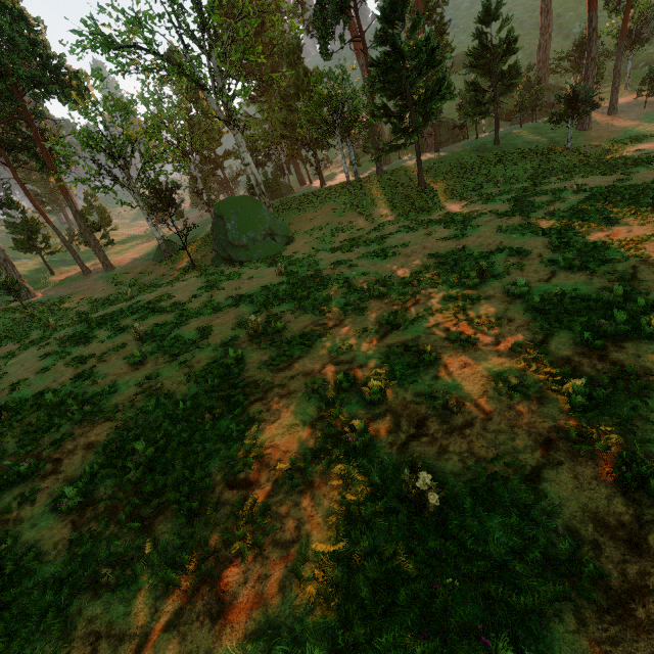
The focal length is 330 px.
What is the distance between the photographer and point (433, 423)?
21.6 ft

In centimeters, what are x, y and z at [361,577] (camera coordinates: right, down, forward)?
(46, 339, 441)

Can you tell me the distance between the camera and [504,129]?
44.0 meters

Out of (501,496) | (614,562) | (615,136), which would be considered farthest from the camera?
(615,136)

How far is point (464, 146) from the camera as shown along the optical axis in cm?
3606

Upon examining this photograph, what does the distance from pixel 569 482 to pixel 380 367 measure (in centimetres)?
470

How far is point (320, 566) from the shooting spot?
15.6 feet

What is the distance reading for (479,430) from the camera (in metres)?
6.13

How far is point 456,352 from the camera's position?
863 cm

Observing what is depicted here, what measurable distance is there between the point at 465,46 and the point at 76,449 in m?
90.2

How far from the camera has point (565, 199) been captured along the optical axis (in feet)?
61.2

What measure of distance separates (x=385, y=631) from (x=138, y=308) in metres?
20.4

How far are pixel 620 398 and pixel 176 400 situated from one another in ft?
34.4

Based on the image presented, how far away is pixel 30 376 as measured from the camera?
1413 cm

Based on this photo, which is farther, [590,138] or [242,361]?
[590,138]

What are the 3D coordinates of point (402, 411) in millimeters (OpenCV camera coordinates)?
(1636, 1836, 7121)

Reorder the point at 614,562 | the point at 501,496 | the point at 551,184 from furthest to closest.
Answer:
the point at 551,184 → the point at 501,496 → the point at 614,562

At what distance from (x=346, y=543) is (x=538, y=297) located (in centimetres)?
870

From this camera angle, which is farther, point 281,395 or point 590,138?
point 590,138

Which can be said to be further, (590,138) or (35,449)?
(590,138)

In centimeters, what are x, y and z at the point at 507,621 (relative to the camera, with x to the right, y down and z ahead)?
(205, 335, 371)

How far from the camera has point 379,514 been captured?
205 inches

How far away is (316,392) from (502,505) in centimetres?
469
